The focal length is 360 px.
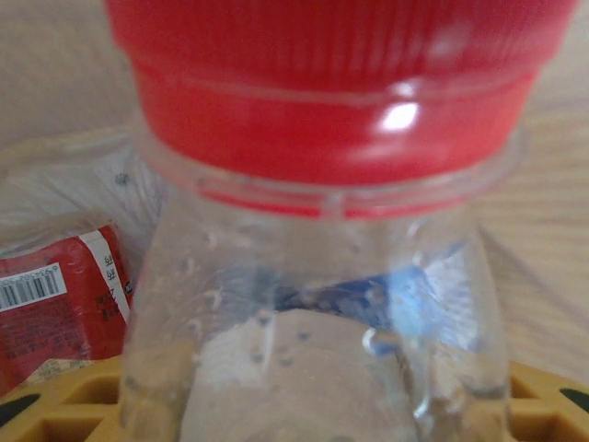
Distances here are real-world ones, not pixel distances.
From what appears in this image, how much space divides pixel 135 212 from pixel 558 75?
326 mm

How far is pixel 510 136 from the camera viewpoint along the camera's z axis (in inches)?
10.77

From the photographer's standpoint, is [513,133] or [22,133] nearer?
[22,133]

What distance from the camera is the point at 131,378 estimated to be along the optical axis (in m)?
0.07

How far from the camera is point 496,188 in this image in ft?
0.90

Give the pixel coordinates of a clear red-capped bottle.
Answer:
(313,277)

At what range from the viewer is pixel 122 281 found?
15.0 cm

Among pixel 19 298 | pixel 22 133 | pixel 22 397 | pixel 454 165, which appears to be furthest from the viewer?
pixel 454 165

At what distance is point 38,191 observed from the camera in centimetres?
17.4

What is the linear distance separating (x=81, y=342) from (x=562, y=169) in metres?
0.35

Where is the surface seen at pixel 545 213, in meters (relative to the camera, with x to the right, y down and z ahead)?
(0.203, -0.004, 0.283)

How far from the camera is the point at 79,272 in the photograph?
0.13 metres

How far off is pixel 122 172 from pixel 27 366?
0.10m

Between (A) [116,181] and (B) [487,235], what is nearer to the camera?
(A) [116,181]

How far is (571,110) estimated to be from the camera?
28.6cm

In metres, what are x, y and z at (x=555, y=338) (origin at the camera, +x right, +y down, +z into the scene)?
(0.219, 0.099, 0.293)

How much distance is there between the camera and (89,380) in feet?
0.23

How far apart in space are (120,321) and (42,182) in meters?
0.08
